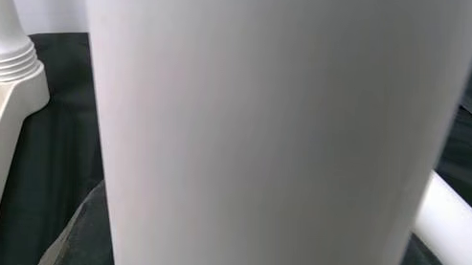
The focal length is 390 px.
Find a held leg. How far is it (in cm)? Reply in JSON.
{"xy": [262, 132], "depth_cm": 4.5}
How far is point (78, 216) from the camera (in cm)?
7.0
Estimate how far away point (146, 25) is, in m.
0.044
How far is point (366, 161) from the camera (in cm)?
4.9
